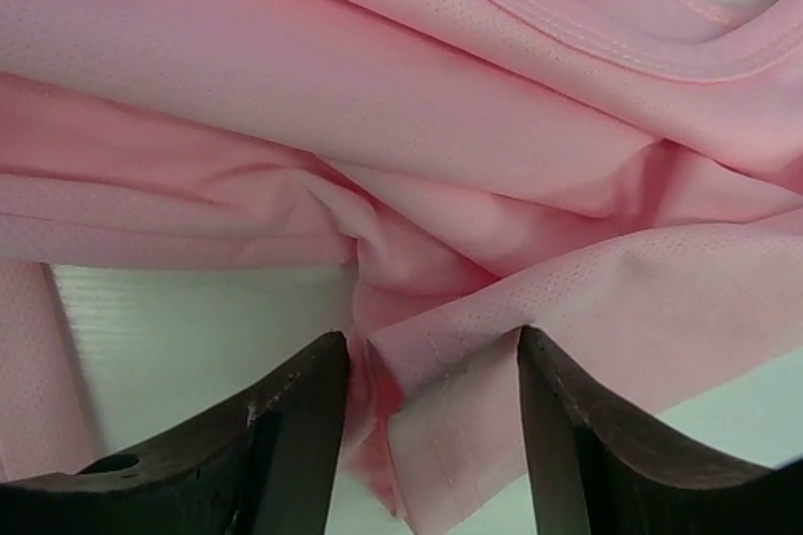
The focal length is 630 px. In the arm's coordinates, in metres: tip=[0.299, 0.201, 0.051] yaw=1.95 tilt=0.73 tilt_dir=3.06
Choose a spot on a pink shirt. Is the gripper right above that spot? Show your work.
Pink shirt: pixel (205, 72)
Where the gripper would land: (431, 344)
Error right in the image ≈ -0.044 m
Error up in the image ≈ 0.060 m
Image right, in the arm's axes = (cos(yaw), sin(yaw)) = (cos(1.95), sin(1.95)) = (-0.370, 0.929)
Image up, in the arm's axes = (-sin(yaw), cos(yaw)) = (-0.929, -0.370)
Move = error right × image right + error up × image up = -0.044 × (-0.370, 0.929) + 0.060 × (-0.929, -0.370) = (-0.039, -0.063) m
Target = tip + move = (0.299, 0.201) + (-0.039, -0.063) = (0.260, 0.138) m
Length of the move = √((-0.039)² + (-0.063)²) = 0.074 m
Lined up (within 0.02 m)? 0.074 ≥ 0.02, so no
